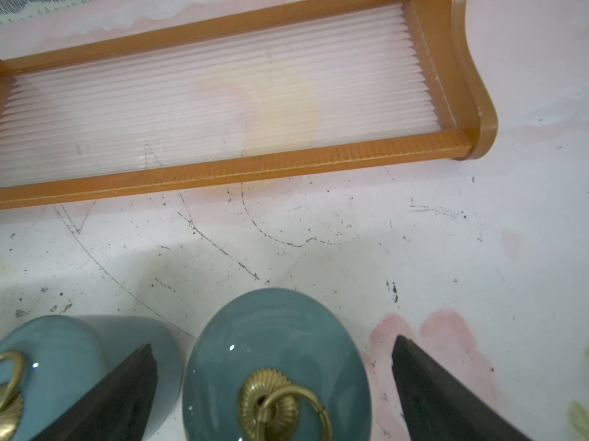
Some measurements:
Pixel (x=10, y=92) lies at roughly 26.9 centimeters from the camera.
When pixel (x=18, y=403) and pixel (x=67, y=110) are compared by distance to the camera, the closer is pixel (x=18, y=403).
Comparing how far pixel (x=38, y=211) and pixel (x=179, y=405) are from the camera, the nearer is pixel (x=179, y=405).
